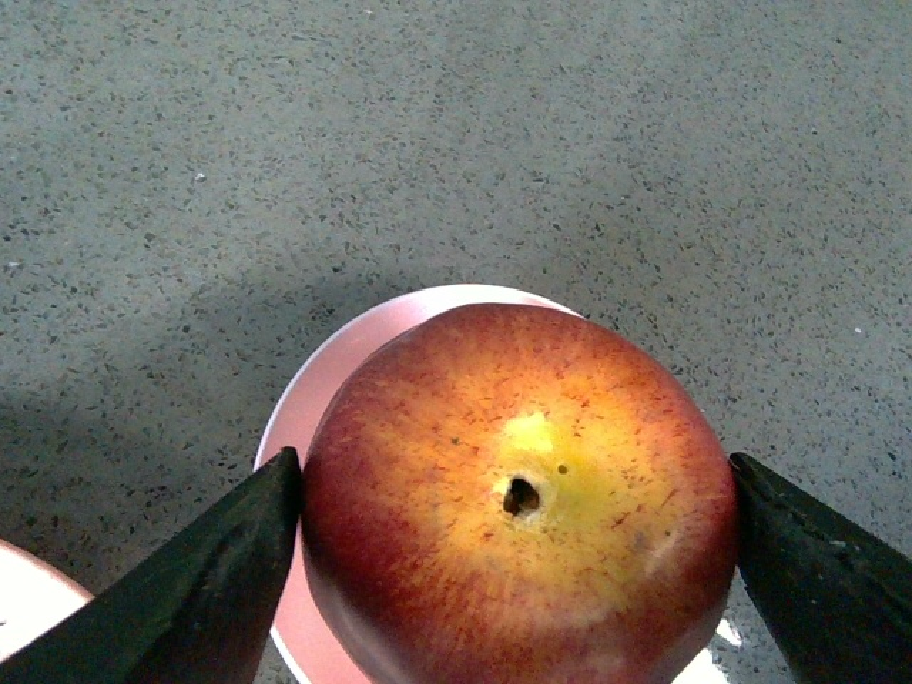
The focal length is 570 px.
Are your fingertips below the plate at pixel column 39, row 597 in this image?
no
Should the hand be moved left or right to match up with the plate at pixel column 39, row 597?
left
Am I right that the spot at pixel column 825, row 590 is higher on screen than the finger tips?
no
